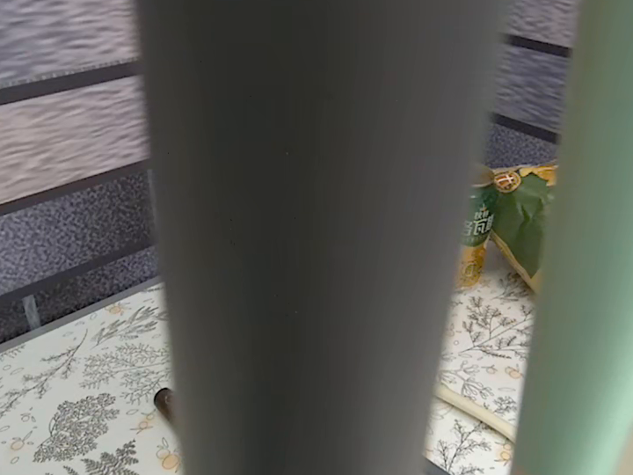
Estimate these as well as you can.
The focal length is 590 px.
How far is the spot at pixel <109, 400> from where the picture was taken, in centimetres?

48.1 centimetres.

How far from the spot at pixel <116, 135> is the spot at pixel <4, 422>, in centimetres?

27.0 centimetres.

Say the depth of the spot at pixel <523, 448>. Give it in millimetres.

74 millimetres.

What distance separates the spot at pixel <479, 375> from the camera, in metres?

0.527 metres.

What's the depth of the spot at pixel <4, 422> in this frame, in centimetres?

45.8 centimetres.

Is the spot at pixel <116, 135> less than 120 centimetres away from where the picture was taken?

Yes.

